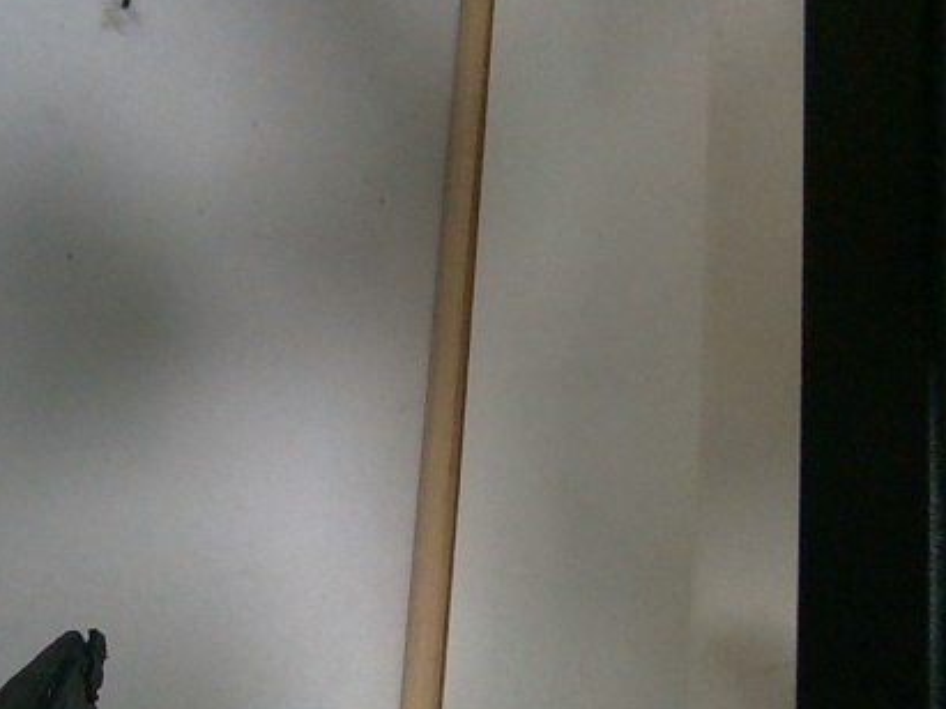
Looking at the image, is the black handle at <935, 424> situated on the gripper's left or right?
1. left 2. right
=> 2.
